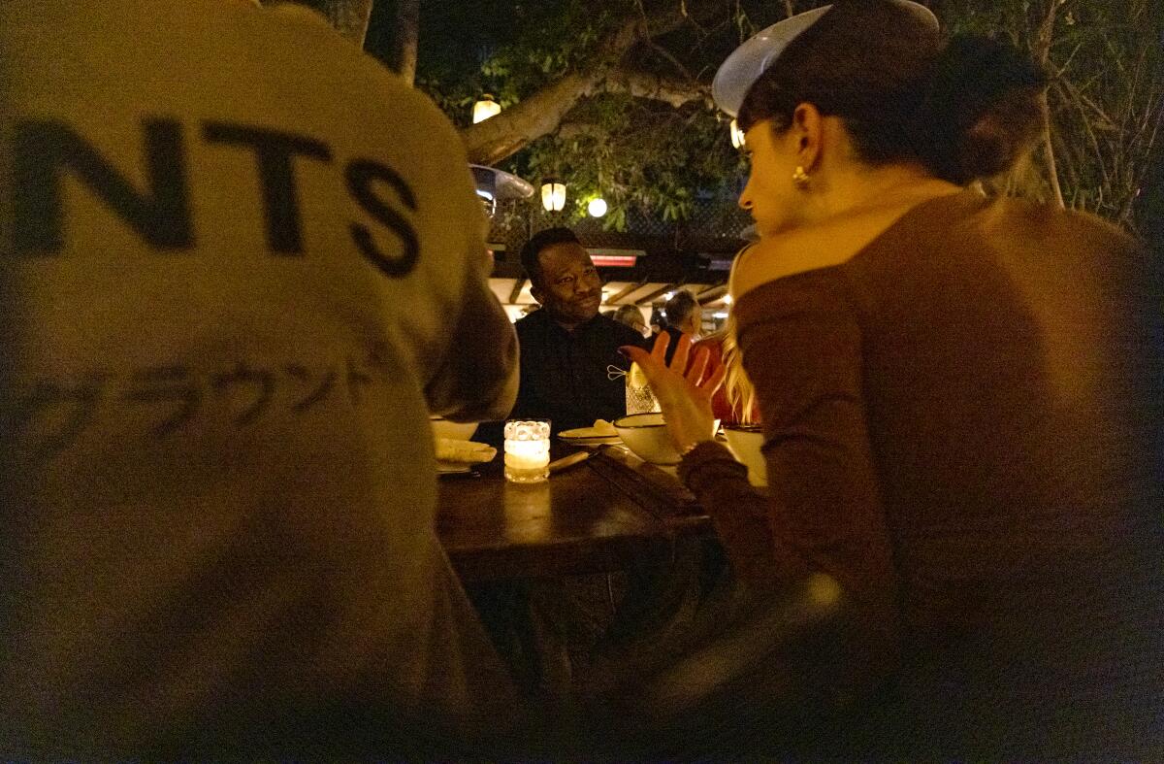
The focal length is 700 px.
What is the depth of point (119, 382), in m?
0.526
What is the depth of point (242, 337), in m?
0.553
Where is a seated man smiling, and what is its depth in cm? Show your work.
Pixel: (568, 338)
Endpoints: (557, 228), (577, 426)
Apparent size = √((577 - 557)² + (426 - 228)²) = 199 px
Real size ≈ 69.5 cm
Distance from the camera = focal length × real size / apparent size = 700 × 69.5 / 199 = 244.5 cm
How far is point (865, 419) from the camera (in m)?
0.701
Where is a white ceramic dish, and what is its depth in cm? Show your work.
Pixel: (648, 438)
Endpoints: (615, 419), (681, 458)
Apparent size = √((681 - 615)² + (458 - 419)²) = 77 px
Real size ≈ 13.6 cm
Distance from the camera = focal length × real size / apparent size = 700 × 13.6 / 77 = 123.6 cm
